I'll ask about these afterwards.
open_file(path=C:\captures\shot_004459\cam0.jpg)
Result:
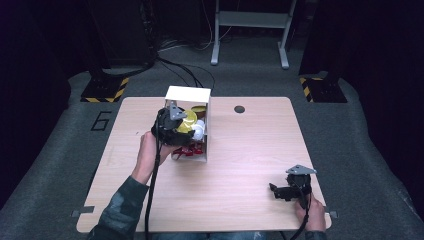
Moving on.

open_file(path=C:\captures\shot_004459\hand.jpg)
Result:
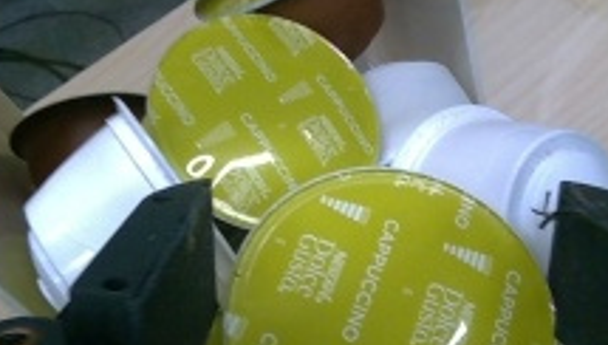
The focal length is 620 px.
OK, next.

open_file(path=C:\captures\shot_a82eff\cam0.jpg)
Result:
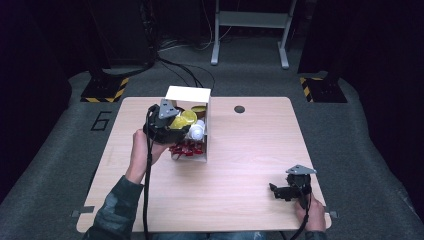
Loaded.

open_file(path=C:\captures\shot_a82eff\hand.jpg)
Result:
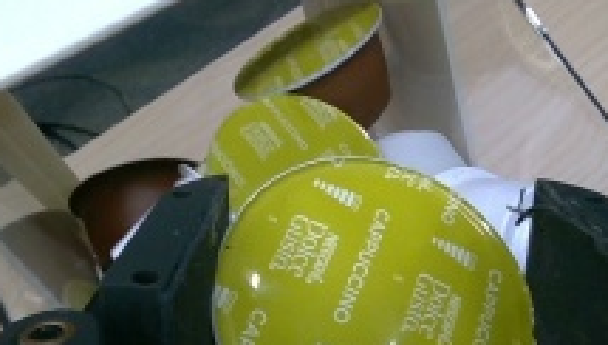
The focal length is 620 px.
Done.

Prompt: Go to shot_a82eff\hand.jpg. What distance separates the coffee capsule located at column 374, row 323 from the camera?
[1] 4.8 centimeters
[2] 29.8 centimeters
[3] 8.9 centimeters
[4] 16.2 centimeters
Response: 3

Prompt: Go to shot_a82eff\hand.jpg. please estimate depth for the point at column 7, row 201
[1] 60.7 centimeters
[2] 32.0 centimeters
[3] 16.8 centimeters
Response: 3

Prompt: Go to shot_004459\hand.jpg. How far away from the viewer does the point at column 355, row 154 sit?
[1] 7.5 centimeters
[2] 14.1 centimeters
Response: 2

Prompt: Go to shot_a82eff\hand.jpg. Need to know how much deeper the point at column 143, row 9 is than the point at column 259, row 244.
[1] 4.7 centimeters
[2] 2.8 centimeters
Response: 1

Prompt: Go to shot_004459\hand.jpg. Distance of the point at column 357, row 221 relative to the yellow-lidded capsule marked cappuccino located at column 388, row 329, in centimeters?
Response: 1.6 centimeters

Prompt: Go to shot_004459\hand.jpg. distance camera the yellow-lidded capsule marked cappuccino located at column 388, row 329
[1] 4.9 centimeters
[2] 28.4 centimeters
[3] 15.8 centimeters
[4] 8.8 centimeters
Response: 4

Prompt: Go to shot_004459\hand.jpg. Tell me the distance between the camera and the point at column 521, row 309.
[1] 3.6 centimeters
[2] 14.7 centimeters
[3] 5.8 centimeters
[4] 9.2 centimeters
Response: 4

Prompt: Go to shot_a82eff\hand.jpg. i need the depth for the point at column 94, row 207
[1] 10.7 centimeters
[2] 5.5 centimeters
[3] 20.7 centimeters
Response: 3

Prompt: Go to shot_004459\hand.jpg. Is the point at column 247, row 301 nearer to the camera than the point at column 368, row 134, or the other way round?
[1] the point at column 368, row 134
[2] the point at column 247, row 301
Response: 2

